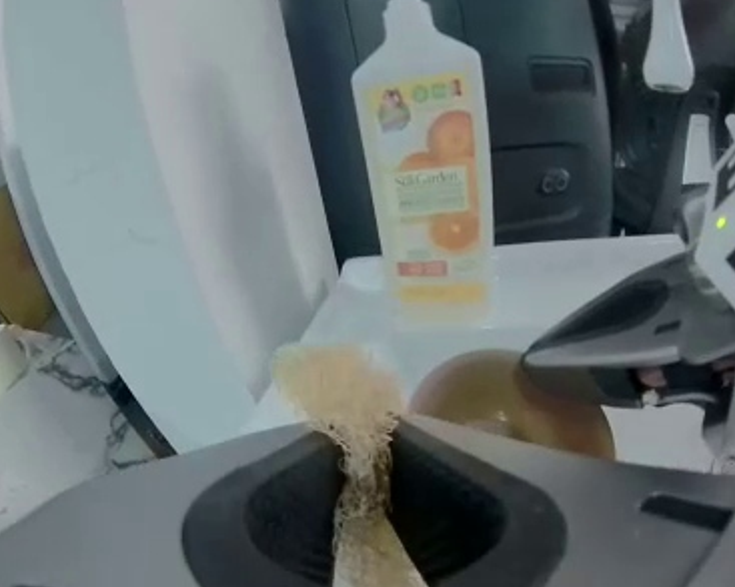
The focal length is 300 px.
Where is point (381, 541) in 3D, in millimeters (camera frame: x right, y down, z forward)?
(5, 94, 97)

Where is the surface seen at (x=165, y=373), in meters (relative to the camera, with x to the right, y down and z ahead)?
(-0.202, 0.082, 0.266)

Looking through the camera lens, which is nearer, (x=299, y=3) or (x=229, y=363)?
(x=229, y=363)

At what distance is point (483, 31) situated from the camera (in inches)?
12.49

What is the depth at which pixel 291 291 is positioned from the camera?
1.006 ft

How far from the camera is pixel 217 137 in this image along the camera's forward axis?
0.660ft

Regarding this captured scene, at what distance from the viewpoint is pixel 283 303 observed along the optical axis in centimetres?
29.1

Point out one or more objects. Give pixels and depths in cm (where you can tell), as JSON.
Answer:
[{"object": "bowl", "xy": [499, 393], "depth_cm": 18.5}, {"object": "sponge", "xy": [339, 389]}]

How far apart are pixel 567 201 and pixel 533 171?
0.271 feet

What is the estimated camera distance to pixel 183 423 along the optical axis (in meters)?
0.314

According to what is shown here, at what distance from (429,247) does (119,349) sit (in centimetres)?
34.0

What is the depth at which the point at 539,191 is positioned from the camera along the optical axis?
415 millimetres

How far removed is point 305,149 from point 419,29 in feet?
0.681

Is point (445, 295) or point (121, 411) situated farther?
point (121, 411)

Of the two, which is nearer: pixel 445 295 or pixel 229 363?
pixel 229 363

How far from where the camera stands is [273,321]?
274mm

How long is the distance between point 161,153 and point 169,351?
174mm

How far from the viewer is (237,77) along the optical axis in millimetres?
216
